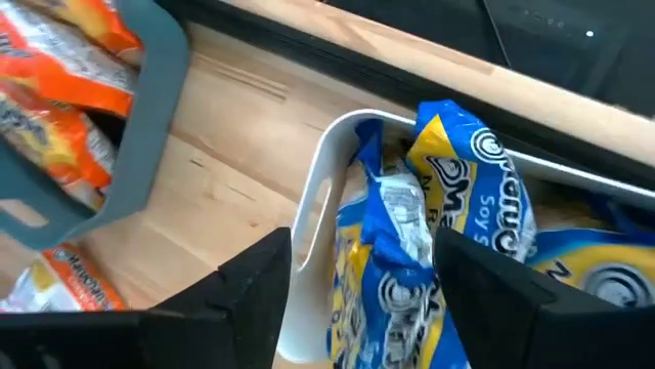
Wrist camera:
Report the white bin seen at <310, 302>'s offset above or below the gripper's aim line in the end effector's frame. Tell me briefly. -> The gripper should go 8.0 cm down.
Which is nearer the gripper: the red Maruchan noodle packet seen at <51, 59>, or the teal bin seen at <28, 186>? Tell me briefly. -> The red Maruchan noodle packet.
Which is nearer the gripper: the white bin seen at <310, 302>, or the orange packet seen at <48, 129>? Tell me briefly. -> The white bin.
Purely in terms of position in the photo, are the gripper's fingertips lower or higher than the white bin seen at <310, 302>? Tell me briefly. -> In the photo, the gripper's fingertips appear higher than the white bin seen at <310, 302>.
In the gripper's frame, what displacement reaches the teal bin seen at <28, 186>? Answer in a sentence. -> It's 28.0 cm left, 4.7 cm down and 17.3 cm forward in the gripper's frame.
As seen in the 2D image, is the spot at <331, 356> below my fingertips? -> Yes.
